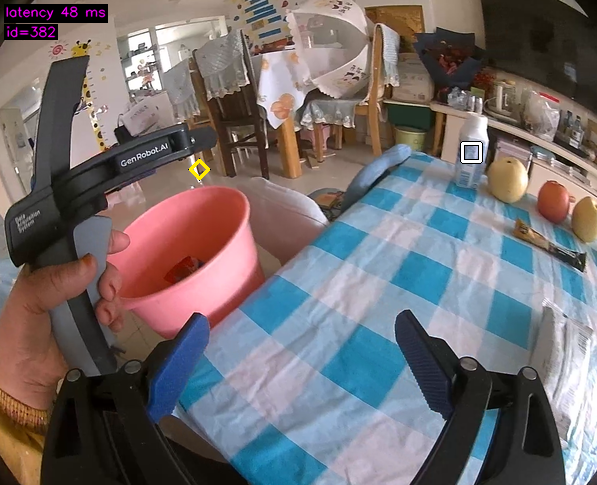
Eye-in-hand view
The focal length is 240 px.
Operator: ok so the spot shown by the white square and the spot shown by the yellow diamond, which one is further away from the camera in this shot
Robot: spot shown by the yellow diamond
